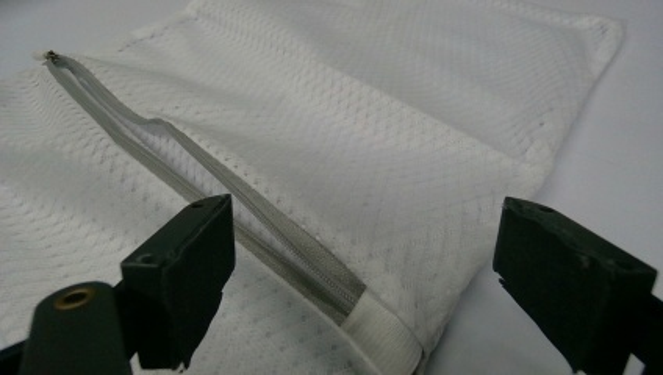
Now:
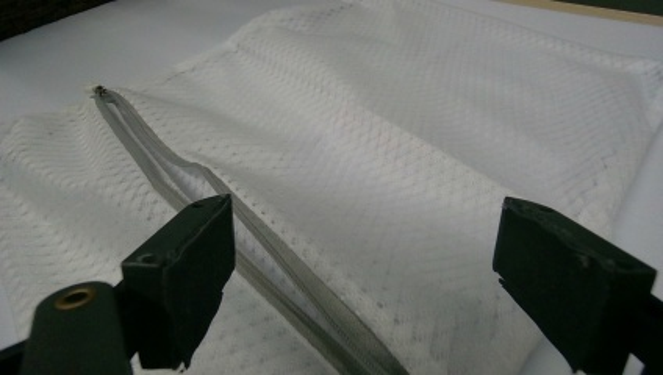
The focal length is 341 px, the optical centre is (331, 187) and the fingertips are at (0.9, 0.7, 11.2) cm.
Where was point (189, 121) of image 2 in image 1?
[150, 83]
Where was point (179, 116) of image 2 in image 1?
[138, 79]
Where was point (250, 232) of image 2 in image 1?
[228, 189]
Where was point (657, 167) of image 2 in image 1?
[596, 109]
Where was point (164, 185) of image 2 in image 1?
[125, 138]
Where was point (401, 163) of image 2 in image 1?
[362, 115]
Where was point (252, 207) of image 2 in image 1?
[224, 161]
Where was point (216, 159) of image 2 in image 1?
[179, 118]
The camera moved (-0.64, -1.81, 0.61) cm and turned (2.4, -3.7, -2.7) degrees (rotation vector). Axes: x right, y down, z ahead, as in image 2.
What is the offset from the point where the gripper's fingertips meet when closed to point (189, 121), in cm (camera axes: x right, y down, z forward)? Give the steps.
In image 1: (150, 83)
Lens distortion: small
Corrected for the turn = (150, 83) rotated by (-2.4, 3.7, 2.7) degrees = (184, 94)
Parallax in y = 94 - 121 = -27 px
Pixels from centre = 94 - 187 = -93 px
Depth = (focal length * move down - pixels from centre * move ahead) / parallax = (341 * (-1.81) - (-93) * 0.61) / (-27) = (-617.21 - (-56.73)) / (-27) = -560.48 / (-27) = 20.8 cm
Right of the camera = (x - centre x) * depth / focal length = (189 - 331) * 20.8 / 341 = -8.7 cm
Down from the camera = (y - centre y) * depth / focal length = (121 - 187) * 20.8 / 341 = -4.0 cm
Offset = (right, down, depth) - fingertips = (-8.7, -4.0, 20.8) - (0.9, 0.7, 11.2) = (-9.6, -4.7, 9.6) cm
Between the fingers? no
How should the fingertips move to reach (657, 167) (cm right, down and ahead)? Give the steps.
In image 1: (596, 109)
Lens distortion: small
Corrected for the turn = (596, 109) rotated by (-2.4, 3.7, 2.7) degrees = (634, 134)
Parallax in y = 134 - 167 = -33 px
Pixels from centre = 134 - 187 = -53 px
Depth = (focal length * move down - pixels from centre * move ahead) / parallax = (341 * (-1.81) - (-53) * 0.61) / (-33) = (-617.21 - (-32.33)) / (-33) = -584.88 / (-33) = 17.7 cm
Right of the camera ~ 17.1 cm
Down from the camera ~ -1.0 cm
Offset = (right, down, depth) - fingertips = (17.1, -1.0, 17.7) - (0.9, 0.7, 11.2) = (16.2, -1.7, 6.5) cm
Between the fingers? no
